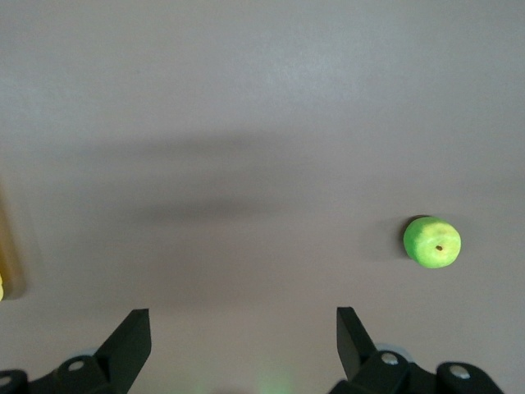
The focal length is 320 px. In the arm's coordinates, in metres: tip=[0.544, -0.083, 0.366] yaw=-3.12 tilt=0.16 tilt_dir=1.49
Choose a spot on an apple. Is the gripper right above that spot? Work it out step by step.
Apple: pixel (431, 240)
Where the gripper would land: (258, 173)
Offset right in the picture ≈ 0.265 m
Offset up in the picture ≈ -0.095 m
Picture right, in the arm's axes = (cos(yaw), sin(yaw)) = (cos(-3.12), sin(-3.12)) = (-1.000, -0.022)
Picture up, in the arm's axes = (-sin(yaw), cos(yaw)) = (0.022, -1.000)
Move = offset right · picture right + offset up · picture up = 0.265 · (-1.000, -0.022) + (-0.095) · (0.022, -1.000) = (-0.267, 0.089) m
Goal = tip + move = (0.544, -0.083) + (-0.267, 0.089) = (0.277, 0.006) m
Distance to move = √((-0.267)² + 0.089²) = 0.281 m
Lined up (within 0.02 m)? 0.281 ≥ 0.02, so no
